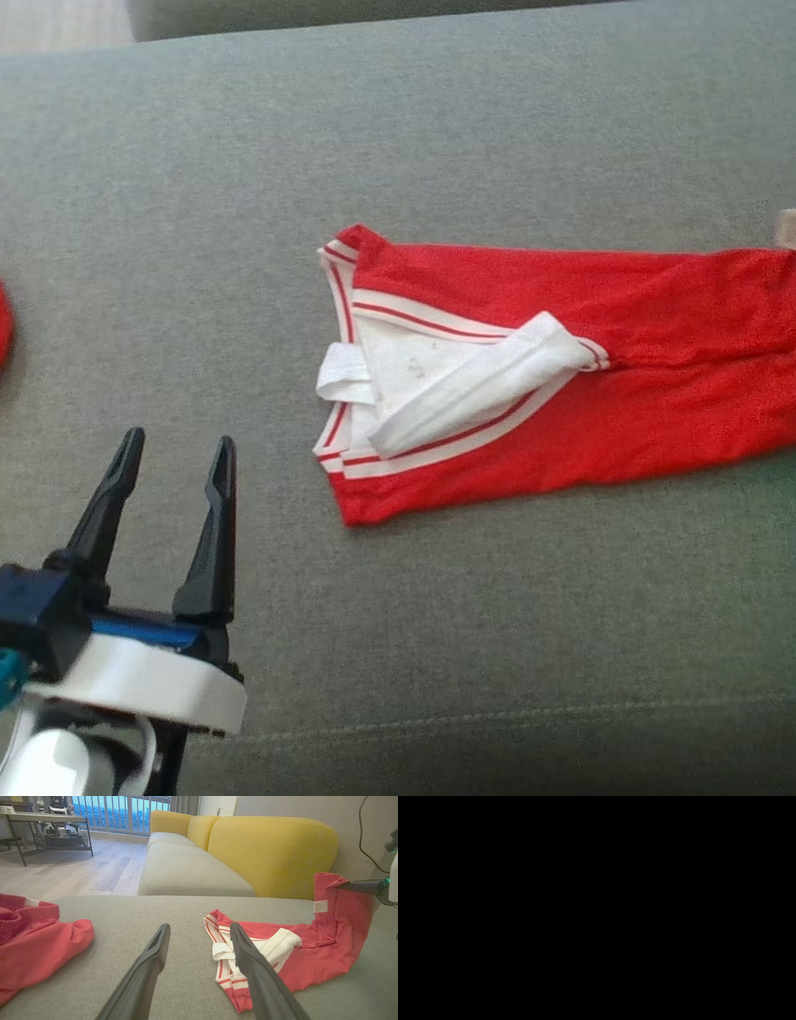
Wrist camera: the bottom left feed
**In this picture, how far from the camera is the dark metal-framed table seen at (46, 817)?
Options: 111.2 in | 53.8 in**
53.8 in

**In this picture, how far from the camera is the spot at (294, 925)?
Options: 9.7 in | 22.1 in | 14.7 in**
14.7 in

**In this picture, how far from the camera is the rounded yellow upholstered backrest seen at (273, 855)?
Options: 3.2 in | 6.6 in | 13.6 in | 28.2 in**
28.2 in

**In this picture, how far from the camera is the spot at (364, 904)?
Options: 4.9 in | 10.6 in**
10.6 in

**In this picture, how far from the camera is the spot at (68, 848)?
Options: 38.7 in | 78.4 in**
78.4 in

